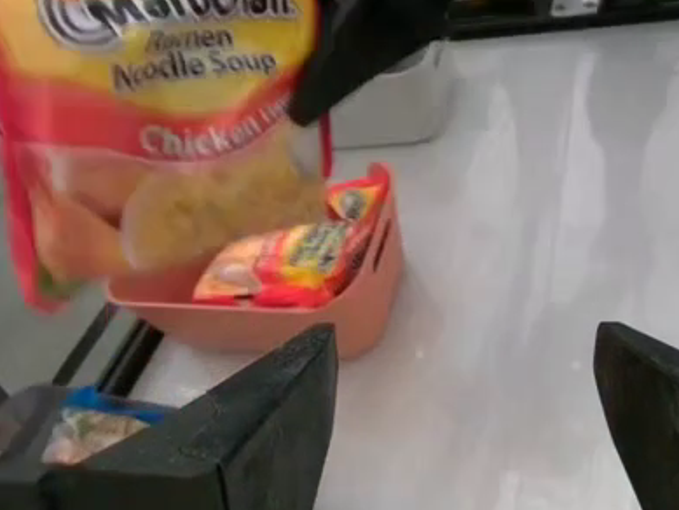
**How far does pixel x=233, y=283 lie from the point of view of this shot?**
It's about 38.8 centimeters away.

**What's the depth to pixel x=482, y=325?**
Estimated at 39.2 centimeters.

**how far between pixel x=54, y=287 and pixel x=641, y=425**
Around 19.4 centimeters.

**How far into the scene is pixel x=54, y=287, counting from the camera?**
21.1 centimeters, roughly.

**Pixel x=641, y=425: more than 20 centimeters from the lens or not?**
No

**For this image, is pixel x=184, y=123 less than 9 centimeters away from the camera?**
No

